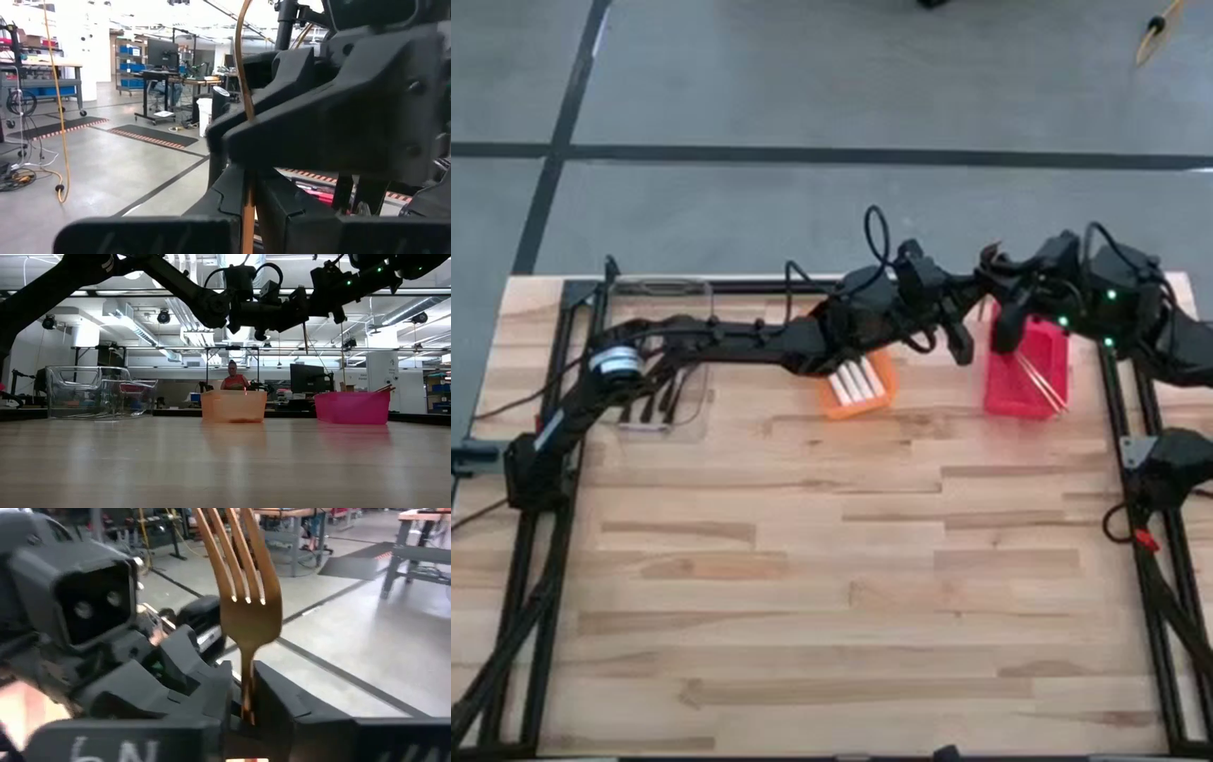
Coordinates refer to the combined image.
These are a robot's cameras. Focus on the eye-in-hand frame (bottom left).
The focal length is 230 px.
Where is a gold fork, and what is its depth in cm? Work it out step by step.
Pixel: (243, 614)
Edge pixels: (220, 616), (281, 602)
Apparent span = sqrt((281 - 220)^2 + (616 - 602)^2) = 63 px
Actual span ≈ 2.5 cm
Distance from the camera = focal length * actual span / apparent span = 230 * 2.5 / 63 = 9.1 cm
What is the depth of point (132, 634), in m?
0.145
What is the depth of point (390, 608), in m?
2.429
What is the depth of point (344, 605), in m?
2.603
